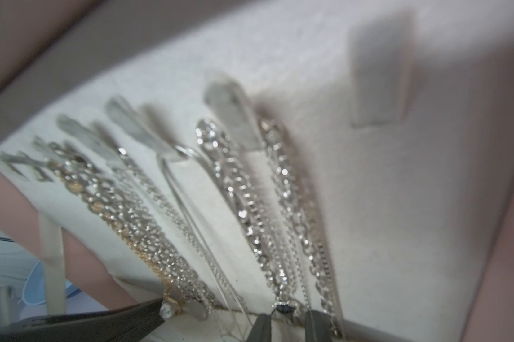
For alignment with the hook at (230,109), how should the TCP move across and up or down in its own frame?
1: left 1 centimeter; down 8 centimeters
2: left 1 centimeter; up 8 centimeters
2: left 1 centimeter; up 8 centimeters
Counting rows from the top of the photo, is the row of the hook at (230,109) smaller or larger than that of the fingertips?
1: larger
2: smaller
2: smaller
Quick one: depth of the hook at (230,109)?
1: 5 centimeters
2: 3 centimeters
1: 5 centimeters
